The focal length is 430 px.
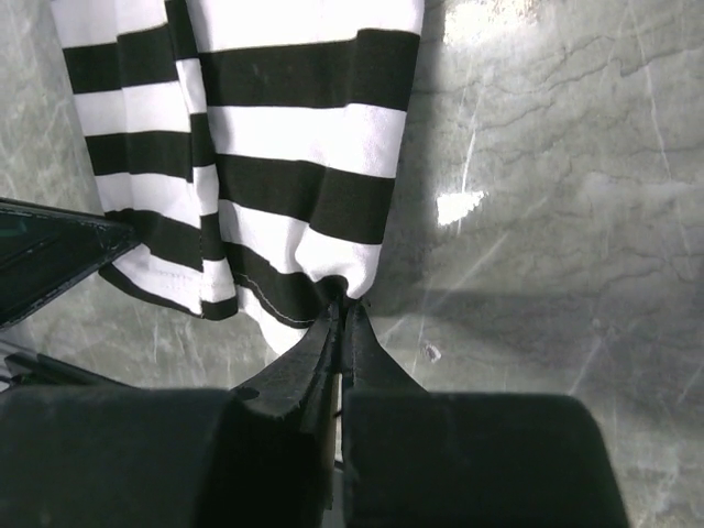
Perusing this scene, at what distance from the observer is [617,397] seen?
128mm

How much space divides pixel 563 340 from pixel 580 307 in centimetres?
1.3

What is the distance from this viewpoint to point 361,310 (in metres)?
0.139

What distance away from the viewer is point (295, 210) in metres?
0.157

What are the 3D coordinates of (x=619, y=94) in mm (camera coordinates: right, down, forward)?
(61, -40, 101)

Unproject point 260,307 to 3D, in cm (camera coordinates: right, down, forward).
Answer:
(-4.3, 1.9, 18.4)

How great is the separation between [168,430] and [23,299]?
225mm

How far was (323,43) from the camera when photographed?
133 millimetres

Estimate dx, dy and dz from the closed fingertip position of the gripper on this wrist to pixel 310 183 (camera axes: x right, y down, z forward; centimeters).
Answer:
(-1.2, -4.6, 0.2)

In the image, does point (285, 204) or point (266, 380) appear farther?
point (285, 204)

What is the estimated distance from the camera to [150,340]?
0.286 m

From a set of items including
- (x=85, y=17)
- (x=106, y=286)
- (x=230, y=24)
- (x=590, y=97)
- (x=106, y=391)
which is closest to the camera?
(x=106, y=391)

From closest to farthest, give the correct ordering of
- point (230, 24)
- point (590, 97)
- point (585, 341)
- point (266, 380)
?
point (266, 380) < point (590, 97) < point (585, 341) < point (230, 24)

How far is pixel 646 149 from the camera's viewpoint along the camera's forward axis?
0.102m

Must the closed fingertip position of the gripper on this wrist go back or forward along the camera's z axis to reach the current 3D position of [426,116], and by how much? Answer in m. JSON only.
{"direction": "back", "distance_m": 0.020}

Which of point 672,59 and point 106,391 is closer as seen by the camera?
point 106,391

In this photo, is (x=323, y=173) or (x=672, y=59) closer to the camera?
(x=672, y=59)

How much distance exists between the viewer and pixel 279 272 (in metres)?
0.165

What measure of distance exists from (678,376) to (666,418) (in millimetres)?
15

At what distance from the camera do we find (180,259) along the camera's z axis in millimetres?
202

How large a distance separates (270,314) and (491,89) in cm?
11.7

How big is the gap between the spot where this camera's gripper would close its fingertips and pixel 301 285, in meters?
0.024

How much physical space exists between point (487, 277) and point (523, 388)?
0.041 metres

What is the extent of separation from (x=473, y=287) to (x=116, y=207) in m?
0.186

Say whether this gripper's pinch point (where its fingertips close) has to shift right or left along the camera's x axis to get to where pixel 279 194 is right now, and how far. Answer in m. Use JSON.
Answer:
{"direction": "left", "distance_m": 0.024}

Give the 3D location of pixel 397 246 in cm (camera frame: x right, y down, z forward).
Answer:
(1.3, -0.5, 15.1)

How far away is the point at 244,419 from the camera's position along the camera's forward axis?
0.130 ft
